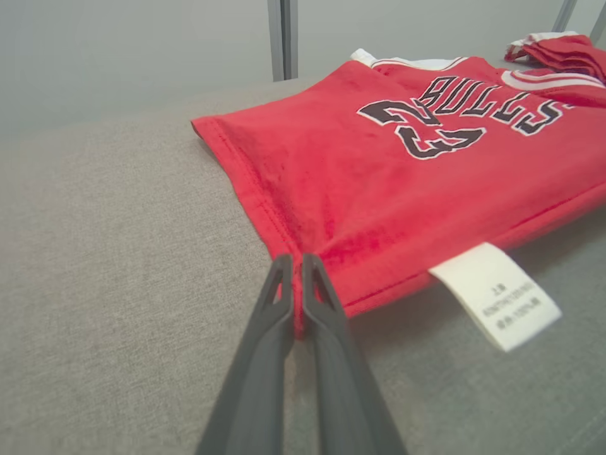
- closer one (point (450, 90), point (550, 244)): point (550, 244)
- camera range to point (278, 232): 7.5 inches
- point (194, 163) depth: 10.0 inches
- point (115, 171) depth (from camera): 9.9 inches
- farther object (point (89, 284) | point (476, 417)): point (89, 284)
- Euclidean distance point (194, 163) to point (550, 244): 10.4 inches
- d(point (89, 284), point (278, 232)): 4.3 inches
